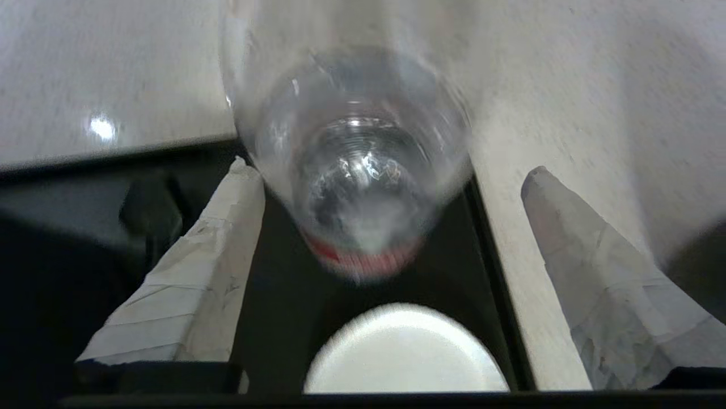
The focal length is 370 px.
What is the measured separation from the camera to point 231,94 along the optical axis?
248 mm

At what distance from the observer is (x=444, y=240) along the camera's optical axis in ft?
0.689

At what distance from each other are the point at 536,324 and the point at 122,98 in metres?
0.292

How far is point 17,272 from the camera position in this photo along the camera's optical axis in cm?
20.4

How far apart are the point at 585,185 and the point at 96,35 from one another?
349 millimetres

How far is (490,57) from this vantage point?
251 millimetres

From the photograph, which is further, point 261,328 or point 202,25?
point 202,25

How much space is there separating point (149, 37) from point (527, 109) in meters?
0.266

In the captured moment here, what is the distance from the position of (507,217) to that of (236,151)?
172 mm

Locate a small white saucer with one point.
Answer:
[405, 352]

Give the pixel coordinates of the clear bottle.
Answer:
[357, 170]

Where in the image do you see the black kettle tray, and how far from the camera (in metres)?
[272, 295], 0.197 metres

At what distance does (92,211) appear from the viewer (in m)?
0.215

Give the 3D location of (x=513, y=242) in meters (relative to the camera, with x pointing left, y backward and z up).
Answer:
(-0.085, -0.212, -0.021)

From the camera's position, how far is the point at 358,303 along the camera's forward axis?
0.200 metres

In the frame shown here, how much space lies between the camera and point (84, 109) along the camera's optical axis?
0.239 metres

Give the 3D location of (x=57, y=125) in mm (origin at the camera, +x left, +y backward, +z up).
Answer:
(202, -236, 53)

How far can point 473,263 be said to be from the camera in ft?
0.672
